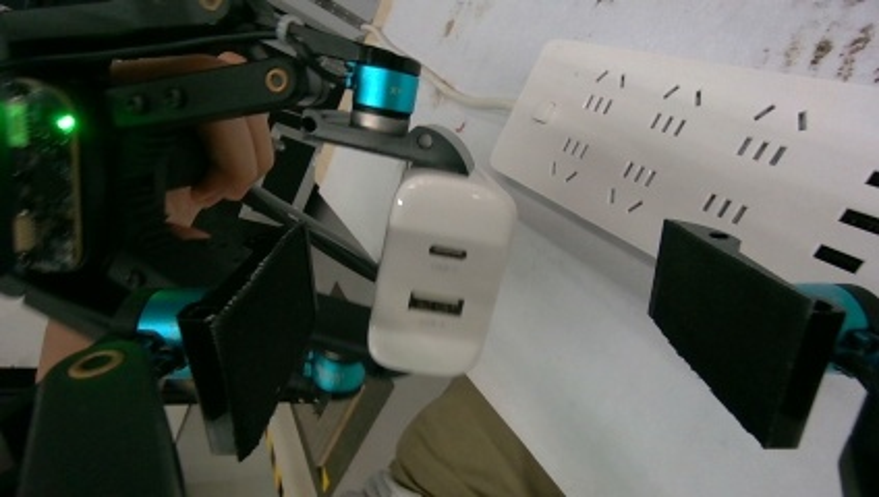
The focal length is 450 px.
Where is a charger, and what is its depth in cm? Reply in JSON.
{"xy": [452, 212], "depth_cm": 11.2}
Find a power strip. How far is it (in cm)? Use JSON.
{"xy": [647, 137], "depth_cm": 21.2}
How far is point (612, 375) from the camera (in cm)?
23.0
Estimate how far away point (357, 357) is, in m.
0.127
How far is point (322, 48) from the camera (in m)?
0.105
